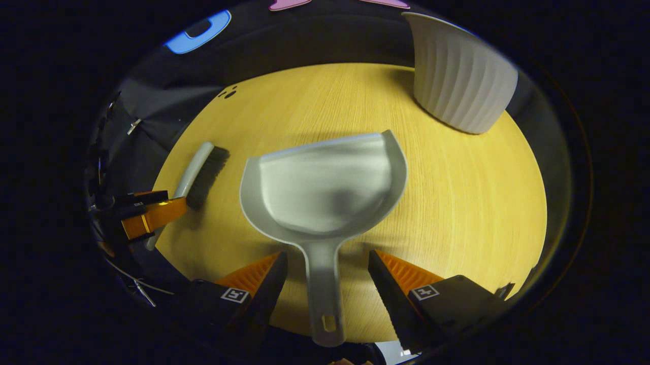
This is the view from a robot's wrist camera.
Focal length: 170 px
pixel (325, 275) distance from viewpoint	10.9 cm
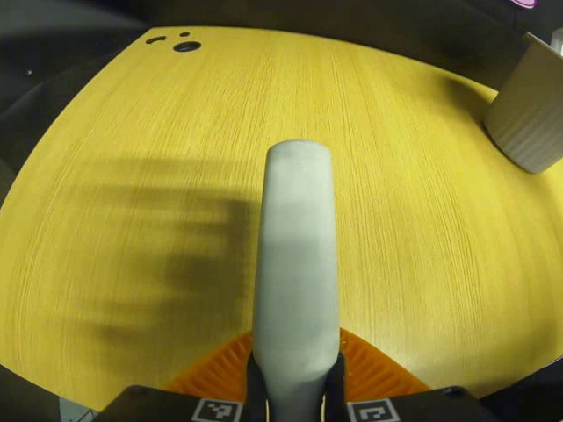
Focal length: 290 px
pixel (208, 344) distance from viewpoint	20.3 cm
